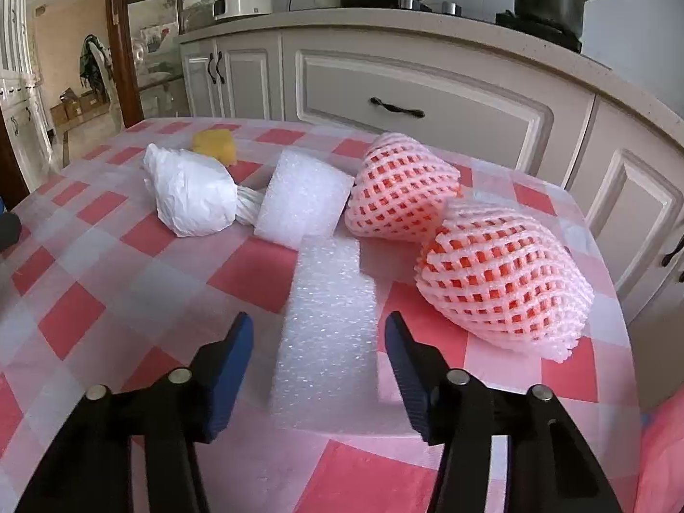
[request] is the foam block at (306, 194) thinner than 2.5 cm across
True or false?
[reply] false
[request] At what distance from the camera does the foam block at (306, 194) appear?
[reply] About 192 mm from the camera.
